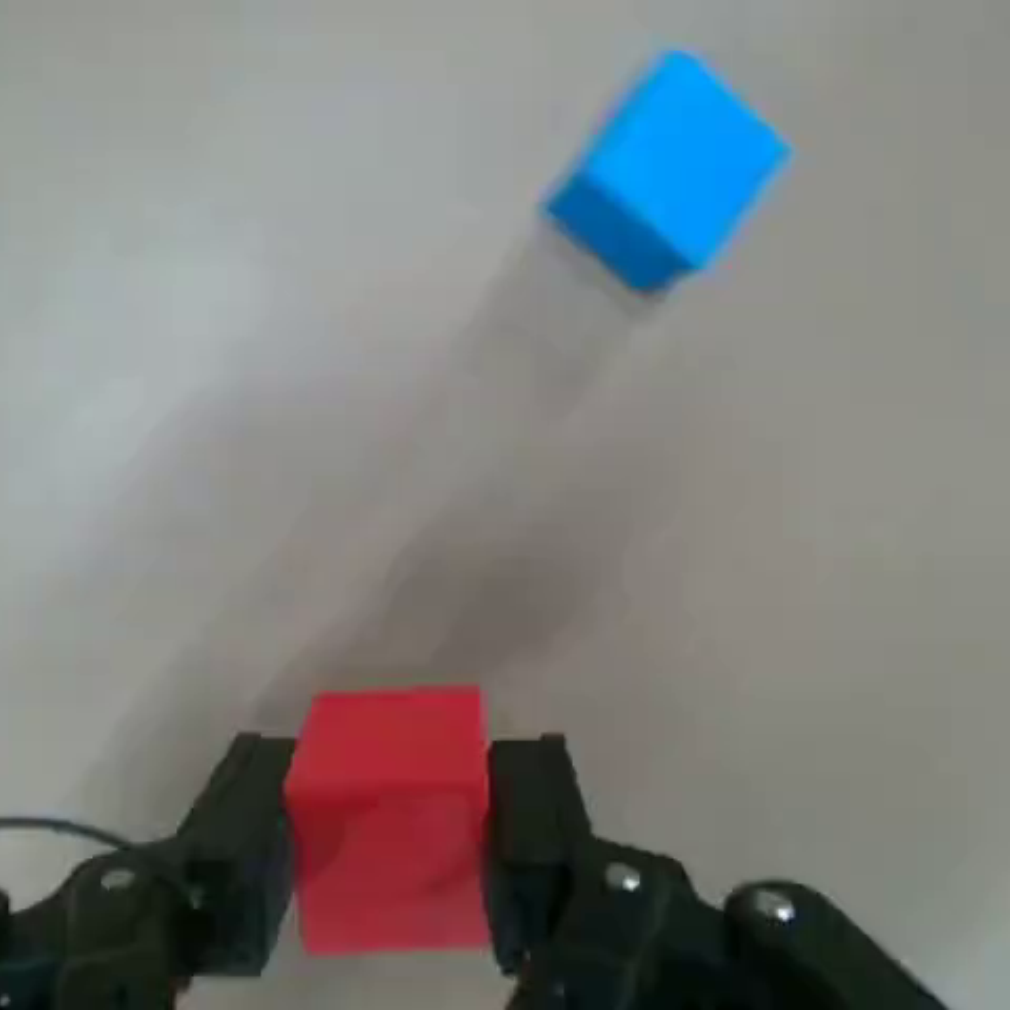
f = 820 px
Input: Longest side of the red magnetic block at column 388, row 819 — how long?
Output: My estimate is 4.4cm.
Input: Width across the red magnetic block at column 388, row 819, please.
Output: Best guess: 2.9cm.
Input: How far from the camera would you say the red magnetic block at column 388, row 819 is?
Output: The camera is 12.3cm from the red magnetic block at column 388, row 819.
